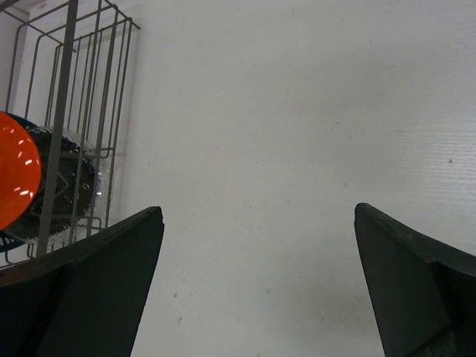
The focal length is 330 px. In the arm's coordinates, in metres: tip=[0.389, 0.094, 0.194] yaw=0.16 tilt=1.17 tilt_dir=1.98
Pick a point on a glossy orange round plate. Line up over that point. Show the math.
Glossy orange round plate: at (19, 153)
Where the gripper would land: (362, 227)
Error right in the image ~ -0.367 m
Error up in the image ~ 0.096 m
Image right, in the arm's axes = (cos(yaw), sin(yaw)) = (cos(0.16), sin(0.16)) = (0.987, 0.159)
Image up, in the arm's axes = (-sin(yaw), cos(yaw)) = (-0.159, 0.987)
Move = error right * image right + error up * image up = -0.367 * (0.987, 0.159) + 0.096 * (-0.159, 0.987) = (-0.377, 0.036) m
Target = tip + move = (0.389, 0.094) + (-0.377, 0.036) = (0.012, 0.130) m
Length of the move = sqrt((-0.377)**2 + 0.036**2) = 0.379 m
Lined up already (within 0.02 m)? 0.379 >= 0.02, so no
